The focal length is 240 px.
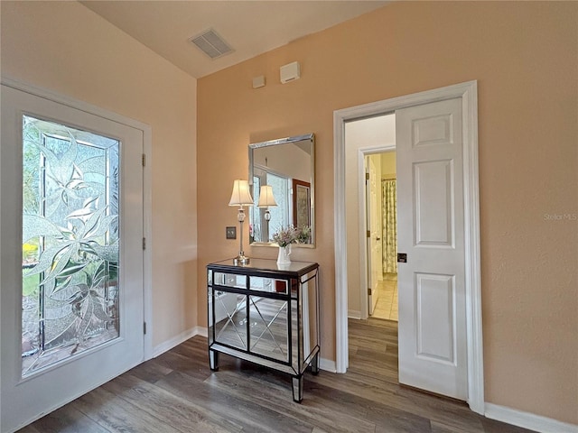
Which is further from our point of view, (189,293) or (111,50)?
(189,293)

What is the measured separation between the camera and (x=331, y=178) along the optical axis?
81.7 inches

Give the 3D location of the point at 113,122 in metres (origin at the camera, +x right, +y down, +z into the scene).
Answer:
(-1.47, -0.79, 2.03)

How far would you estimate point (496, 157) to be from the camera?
1559 millimetres

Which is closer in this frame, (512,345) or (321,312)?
(512,345)

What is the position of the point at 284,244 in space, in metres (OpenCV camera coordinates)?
(-0.03, 0.24, 2.03)

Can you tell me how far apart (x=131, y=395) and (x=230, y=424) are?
2.76 ft

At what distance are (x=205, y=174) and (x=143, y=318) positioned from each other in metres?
1.58

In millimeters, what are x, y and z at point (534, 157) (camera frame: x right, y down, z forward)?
(1488, -359, 1467)

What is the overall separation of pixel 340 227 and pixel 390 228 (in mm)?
4324

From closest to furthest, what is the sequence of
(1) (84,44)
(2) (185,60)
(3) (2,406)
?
(3) (2,406) < (1) (84,44) < (2) (185,60)

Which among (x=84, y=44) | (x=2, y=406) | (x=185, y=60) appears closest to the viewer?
(x=2, y=406)

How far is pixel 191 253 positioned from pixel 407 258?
2.22 metres

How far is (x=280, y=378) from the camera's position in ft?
6.40

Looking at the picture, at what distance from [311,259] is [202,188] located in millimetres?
1516

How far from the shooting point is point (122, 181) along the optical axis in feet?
6.84

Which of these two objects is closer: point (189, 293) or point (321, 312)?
point (321, 312)

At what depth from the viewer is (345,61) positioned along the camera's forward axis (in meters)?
2.03

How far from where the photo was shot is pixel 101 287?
194cm

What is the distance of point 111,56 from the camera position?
2029 mm

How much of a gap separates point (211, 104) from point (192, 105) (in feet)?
0.83

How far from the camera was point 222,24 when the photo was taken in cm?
205

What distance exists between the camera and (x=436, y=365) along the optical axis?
175 cm
